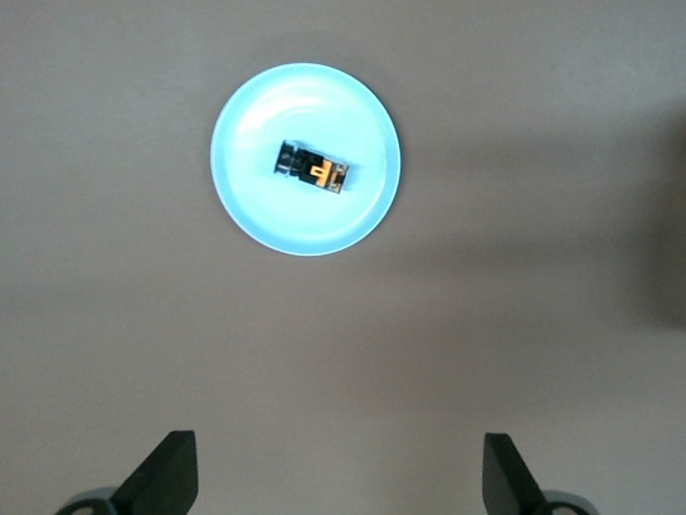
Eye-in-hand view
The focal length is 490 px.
Input: Tell me the gap between the fingertips and the blue plate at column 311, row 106.
Output: ~387 mm.
